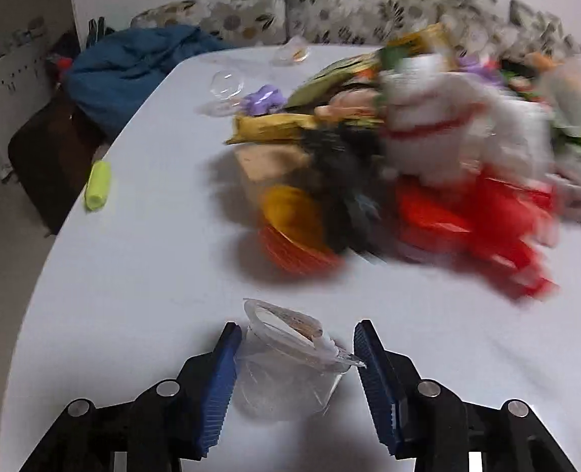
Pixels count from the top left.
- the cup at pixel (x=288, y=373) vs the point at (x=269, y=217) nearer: the cup at pixel (x=288, y=373)
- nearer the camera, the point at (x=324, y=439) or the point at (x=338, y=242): the point at (x=324, y=439)
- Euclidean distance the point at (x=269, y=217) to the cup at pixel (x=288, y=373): 6.7 centimeters
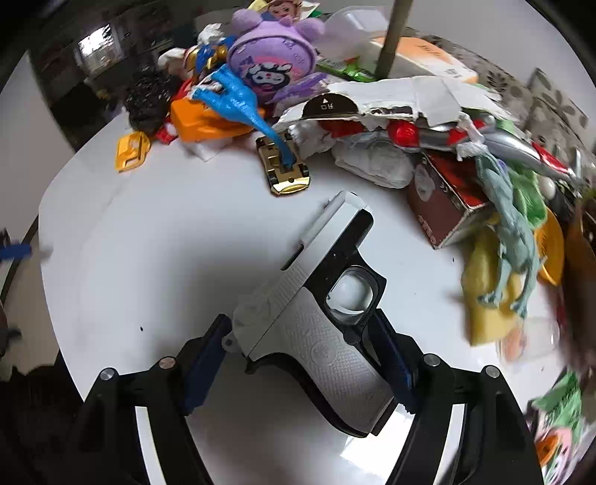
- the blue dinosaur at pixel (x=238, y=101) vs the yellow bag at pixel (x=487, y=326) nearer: the yellow bag
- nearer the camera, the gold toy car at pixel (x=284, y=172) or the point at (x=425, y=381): the point at (x=425, y=381)
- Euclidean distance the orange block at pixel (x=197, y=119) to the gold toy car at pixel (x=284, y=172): 9.9 centimeters
